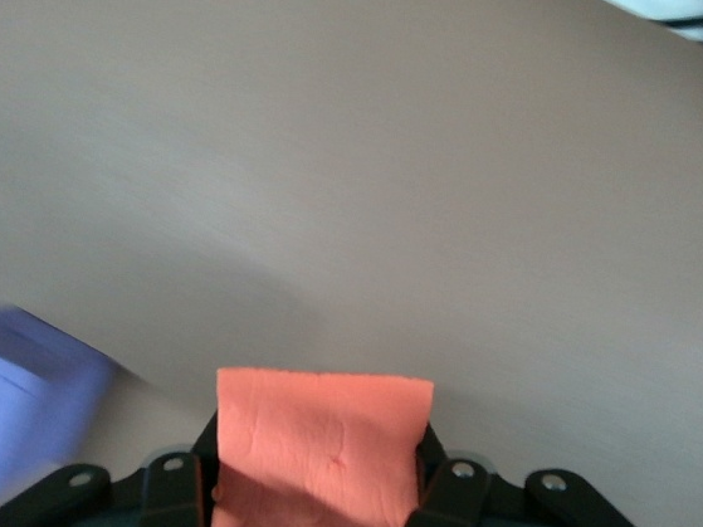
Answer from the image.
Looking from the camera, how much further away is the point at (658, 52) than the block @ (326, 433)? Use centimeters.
By about 12.1 centimeters.
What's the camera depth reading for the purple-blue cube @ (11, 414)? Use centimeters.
Its depth is about 20.0 centimeters.
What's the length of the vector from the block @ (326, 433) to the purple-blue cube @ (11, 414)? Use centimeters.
Just about 15.1 centimeters.
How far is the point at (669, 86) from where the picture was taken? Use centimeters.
About 25.2 centimeters from the camera.
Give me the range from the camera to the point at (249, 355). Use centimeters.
The camera is 25.5 centimeters from the point at (249, 355).
